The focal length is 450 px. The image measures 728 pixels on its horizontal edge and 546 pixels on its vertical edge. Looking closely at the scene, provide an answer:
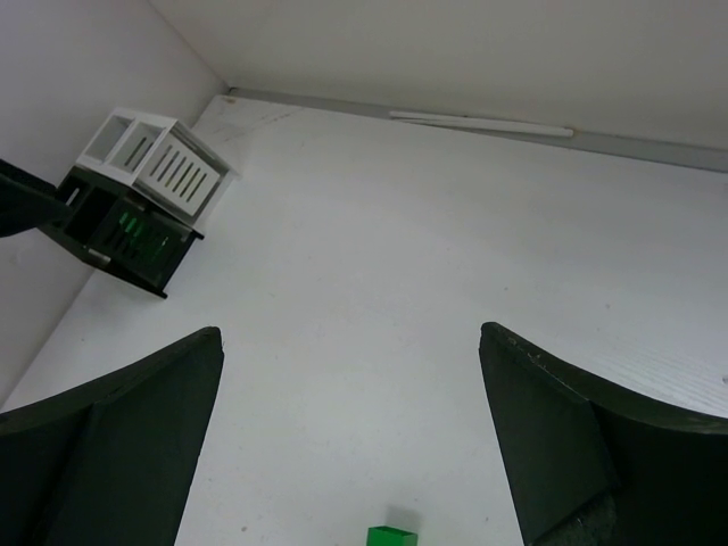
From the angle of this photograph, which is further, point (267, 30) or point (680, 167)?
point (267, 30)

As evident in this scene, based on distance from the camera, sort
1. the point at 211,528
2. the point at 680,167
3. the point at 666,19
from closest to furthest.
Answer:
the point at 666,19
the point at 680,167
the point at 211,528

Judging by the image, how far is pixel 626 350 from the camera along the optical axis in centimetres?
35.6

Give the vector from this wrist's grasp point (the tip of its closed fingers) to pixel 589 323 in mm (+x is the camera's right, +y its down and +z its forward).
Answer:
(194, 21, 228)

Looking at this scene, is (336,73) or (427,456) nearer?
(427,456)

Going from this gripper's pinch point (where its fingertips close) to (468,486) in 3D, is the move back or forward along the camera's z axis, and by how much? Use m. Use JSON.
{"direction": "forward", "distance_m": 0.219}

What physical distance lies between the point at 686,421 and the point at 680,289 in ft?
1.160

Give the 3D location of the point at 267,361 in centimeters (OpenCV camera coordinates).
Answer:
(-11.3, 9.7, 51.5)

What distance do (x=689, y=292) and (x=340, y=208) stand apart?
0.370 m

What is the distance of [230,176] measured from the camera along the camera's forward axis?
683 millimetres

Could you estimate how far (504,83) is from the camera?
47.6cm

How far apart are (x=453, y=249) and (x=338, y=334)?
0.152 m

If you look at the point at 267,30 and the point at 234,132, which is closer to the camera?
the point at 267,30

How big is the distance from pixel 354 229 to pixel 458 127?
0.175m

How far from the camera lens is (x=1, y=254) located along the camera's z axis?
26.31 inches

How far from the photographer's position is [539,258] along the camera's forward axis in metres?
0.421

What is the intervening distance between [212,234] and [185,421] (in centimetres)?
57.6

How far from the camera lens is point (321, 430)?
449 millimetres

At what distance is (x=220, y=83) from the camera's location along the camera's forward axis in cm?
84.2

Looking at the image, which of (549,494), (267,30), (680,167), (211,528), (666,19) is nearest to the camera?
(549,494)

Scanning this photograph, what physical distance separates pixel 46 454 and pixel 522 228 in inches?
16.99

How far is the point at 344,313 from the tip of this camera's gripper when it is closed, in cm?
34.6

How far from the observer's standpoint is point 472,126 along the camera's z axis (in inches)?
20.82

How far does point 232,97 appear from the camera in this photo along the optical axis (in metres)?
0.797

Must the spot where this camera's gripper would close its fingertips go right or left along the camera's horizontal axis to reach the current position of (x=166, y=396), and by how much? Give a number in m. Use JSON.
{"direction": "left", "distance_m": 0.043}

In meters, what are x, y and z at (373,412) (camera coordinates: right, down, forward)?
(0.007, 0.131, 0.431)

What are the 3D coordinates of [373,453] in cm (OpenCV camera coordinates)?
(0.7, 16.4, 41.5)
